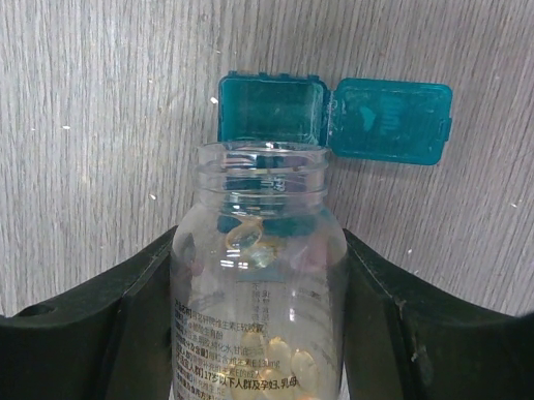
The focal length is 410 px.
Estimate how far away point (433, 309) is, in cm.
7.2
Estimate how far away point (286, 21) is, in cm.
15.5
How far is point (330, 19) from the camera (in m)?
0.156
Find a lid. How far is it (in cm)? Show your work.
Pixel: (387, 120)
Opposite edges: (220, 109), (450, 126)
Size in pixels = sqrt((450 - 220)^2 + (126 - 109)^2) = 231 px
True size: about 7.9 cm
Distance = focal length * true size / size in pixels = 410 * 7.9 / 231 = 14.0 cm
